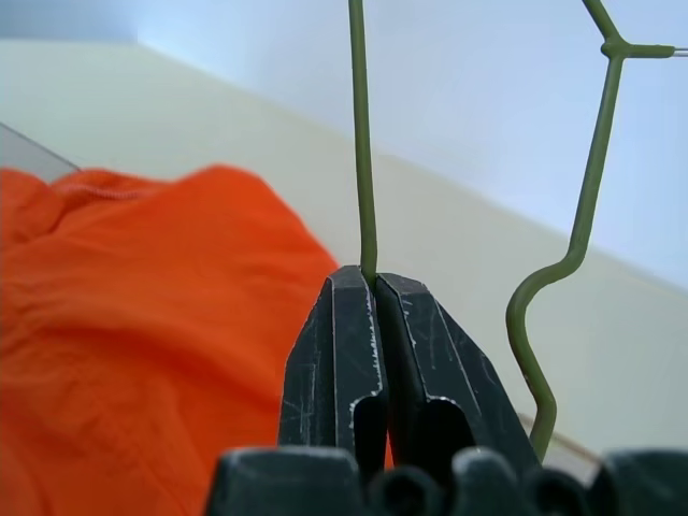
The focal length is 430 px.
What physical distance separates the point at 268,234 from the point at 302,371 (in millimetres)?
265

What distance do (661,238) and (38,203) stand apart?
2.174 feet

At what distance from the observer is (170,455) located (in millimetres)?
176

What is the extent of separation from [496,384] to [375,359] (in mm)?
18

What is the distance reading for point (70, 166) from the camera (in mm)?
393

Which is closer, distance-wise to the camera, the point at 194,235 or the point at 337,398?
the point at 337,398

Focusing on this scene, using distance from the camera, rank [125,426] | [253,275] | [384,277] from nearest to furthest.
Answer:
[384,277] → [125,426] → [253,275]

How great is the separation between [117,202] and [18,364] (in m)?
0.163

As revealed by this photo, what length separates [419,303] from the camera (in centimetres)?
7.4

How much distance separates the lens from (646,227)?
1.742 ft

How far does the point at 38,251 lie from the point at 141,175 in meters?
0.180

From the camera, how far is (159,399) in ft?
0.639

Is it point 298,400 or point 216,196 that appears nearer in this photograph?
point 298,400

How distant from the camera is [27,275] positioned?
23.3cm

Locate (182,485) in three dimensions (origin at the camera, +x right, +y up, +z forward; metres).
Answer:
(-0.062, -0.091, 0.168)

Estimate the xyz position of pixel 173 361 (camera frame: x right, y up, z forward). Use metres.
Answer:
(-0.082, -0.052, 0.210)

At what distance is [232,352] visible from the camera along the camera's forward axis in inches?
8.74

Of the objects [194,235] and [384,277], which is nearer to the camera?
[384,277]

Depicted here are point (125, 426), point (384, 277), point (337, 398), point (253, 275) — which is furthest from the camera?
point (253, 275)

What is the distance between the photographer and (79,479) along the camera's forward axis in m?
0.161

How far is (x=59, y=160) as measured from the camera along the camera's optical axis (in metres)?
0.394

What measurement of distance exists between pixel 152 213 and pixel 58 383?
154 millimetres

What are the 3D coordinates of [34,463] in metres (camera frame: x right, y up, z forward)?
(-0.117, -0.080, 0.162)
